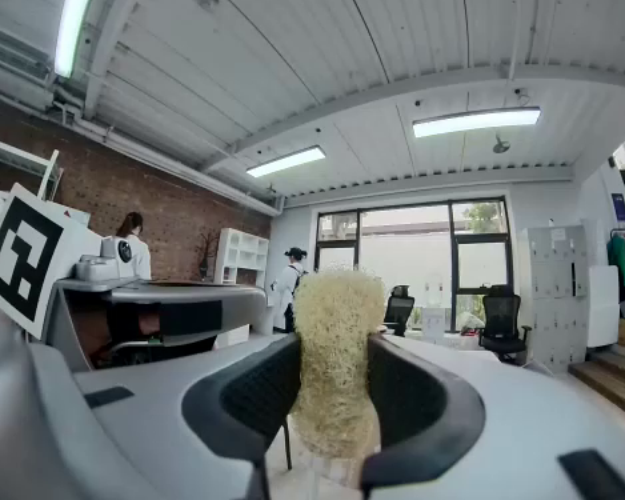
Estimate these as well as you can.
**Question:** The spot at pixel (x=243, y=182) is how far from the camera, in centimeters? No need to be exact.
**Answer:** Its depth is about 353 centimeters.

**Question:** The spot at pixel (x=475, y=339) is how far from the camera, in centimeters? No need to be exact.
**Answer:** Its depth is about 196 centimeters.

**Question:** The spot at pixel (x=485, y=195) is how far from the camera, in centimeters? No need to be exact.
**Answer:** Its depth is about 245 centimeters.

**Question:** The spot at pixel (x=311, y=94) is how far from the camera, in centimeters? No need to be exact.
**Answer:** Its depth is about 163 centimeters.

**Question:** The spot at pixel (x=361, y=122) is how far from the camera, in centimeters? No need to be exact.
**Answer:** Its depth is about 193 centimeters.

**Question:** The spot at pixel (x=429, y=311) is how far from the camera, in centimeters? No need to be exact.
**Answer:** Its depth is about 233 centimeters.

